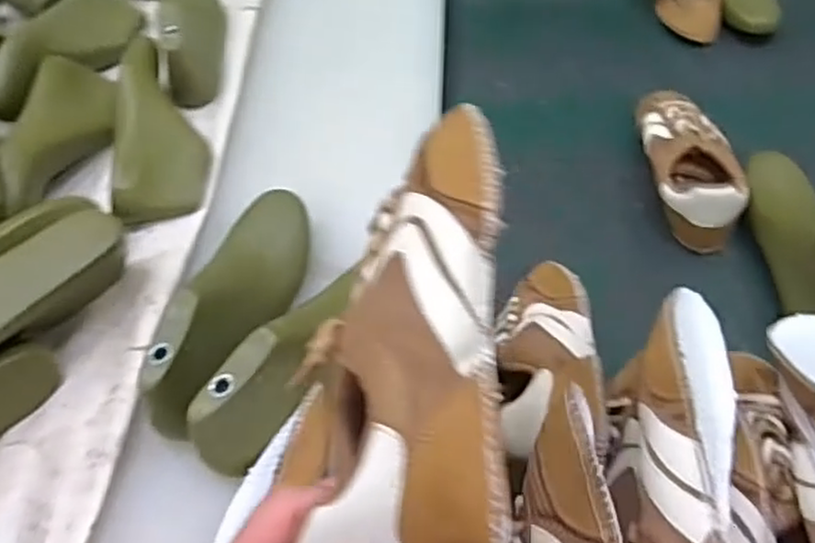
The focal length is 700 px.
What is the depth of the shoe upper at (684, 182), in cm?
75.3
